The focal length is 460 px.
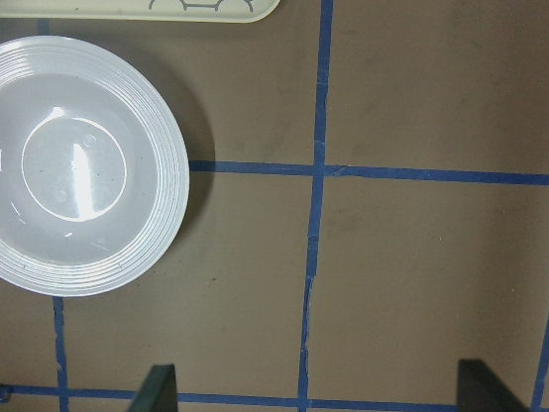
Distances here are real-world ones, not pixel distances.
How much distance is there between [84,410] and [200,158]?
290mm

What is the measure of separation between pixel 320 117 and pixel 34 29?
259 millimetres

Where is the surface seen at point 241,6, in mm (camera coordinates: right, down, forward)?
(-28, -168, 388)

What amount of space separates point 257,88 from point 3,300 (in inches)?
12.62

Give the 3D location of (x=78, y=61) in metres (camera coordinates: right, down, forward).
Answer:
(-0.157, -0.116, 0.372)

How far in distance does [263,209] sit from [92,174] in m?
0.157

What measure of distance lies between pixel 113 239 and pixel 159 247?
47mm

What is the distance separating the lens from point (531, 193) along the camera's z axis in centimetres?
41.7

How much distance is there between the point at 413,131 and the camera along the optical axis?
0.408m

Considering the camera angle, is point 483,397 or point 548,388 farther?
point 548,388

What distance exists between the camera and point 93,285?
1.361 feet

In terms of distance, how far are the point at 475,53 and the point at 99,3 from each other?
0.322m

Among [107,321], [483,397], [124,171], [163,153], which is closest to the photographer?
[483,397]

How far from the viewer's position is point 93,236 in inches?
16.68

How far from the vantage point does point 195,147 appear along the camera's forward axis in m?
0.416

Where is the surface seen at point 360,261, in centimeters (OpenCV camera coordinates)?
(8.1, 5.3, 43.5)

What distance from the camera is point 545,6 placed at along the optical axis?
15.08 inches

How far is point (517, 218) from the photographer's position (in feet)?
1.384

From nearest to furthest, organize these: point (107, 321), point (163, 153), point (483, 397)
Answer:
1. point (483, 397)
2. point (163, 153)
3. point (107, 321)

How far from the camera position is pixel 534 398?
0.461m

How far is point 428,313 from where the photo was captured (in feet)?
1.457

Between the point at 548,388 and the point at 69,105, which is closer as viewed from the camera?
the point at 69,105
